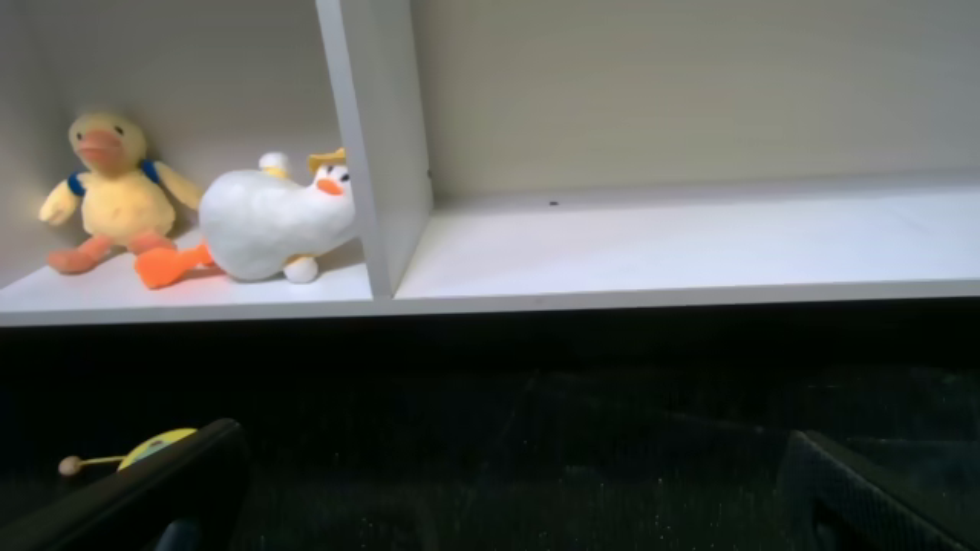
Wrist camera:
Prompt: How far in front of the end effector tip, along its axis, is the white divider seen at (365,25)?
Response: Approximately 24.5 cm.

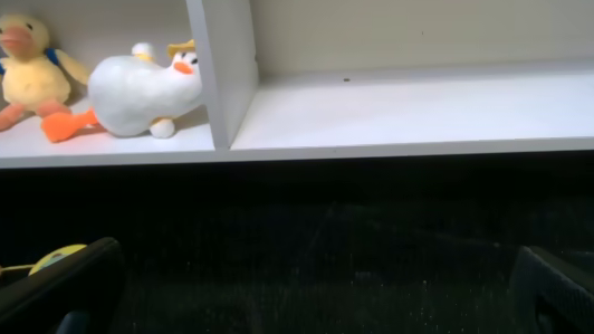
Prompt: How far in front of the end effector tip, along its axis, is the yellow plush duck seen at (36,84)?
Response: Approximately 30.9 cm.

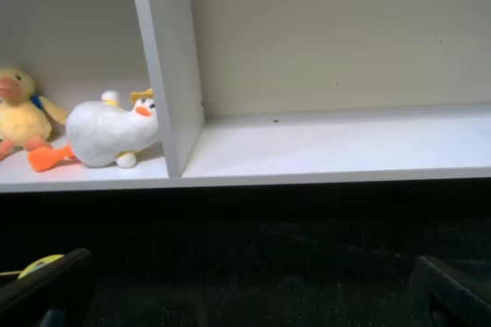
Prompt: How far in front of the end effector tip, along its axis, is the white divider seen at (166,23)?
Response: Approximately 25.1 cm.

